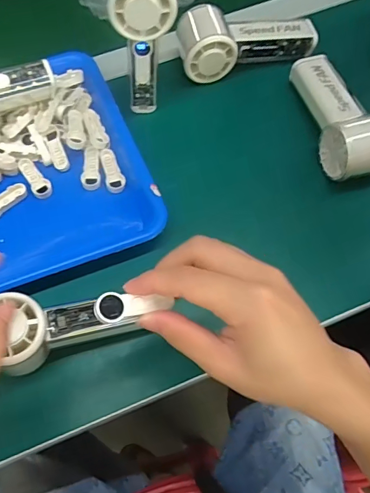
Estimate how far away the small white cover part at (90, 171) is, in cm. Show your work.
Opposite edges: (90, 146), (90, 190)
Actual span: about 4.6 cm
Span in pixels = 190 - 146 = 44 px
Focal length: about 420 px
Depth = focal length * actual span / span in pixels = 420 * 4.6 / 44 = 43.9 cm
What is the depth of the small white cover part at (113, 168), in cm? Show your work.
Opposite edges: (108, 148), (117, 193)
Actual span: about 4.7 cm
Span in pixels = sqrt((117 - 108)^2 + (193 - 148)^2) = 46 px
Depth = focal length * actual span / span in pixels = 420 * 4.7 / 46 = 42.9 cm
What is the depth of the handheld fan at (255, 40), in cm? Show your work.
Opposite edges: (180, 55), (310, 20)
Actual span: about 15.2 cm
Span in pixels = sqrt((310 - 180)^2 + (55 - 20)^2) = 135 px
Depth = focal length * actual span / span in pixels = 420 * 15.2 / 135 = 47.3 cm
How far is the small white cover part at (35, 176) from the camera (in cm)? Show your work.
Opposite edges: (24, 158), (46, 197)
Actual span: about 4.6 cm
Span in pixels = sqrt((46 - 24)^2 + (197 - 158)^2) = 45 px
Depth = focal length * actual span / span in pixels = 420 * 4.6 / 45 = 42.9 cm
